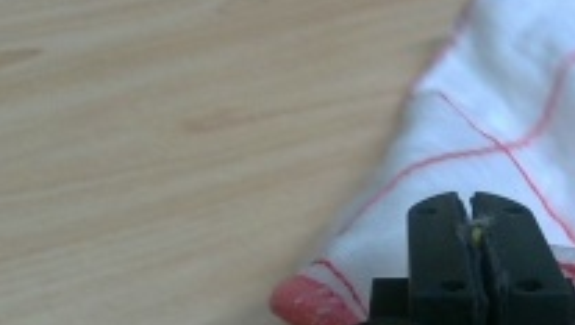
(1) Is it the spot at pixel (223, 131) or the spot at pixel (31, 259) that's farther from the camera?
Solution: The spot at pixel (223, 131)
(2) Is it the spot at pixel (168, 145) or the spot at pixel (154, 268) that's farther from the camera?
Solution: The spot at pixel (168, 145)
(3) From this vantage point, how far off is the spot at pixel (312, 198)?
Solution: 7.4 in
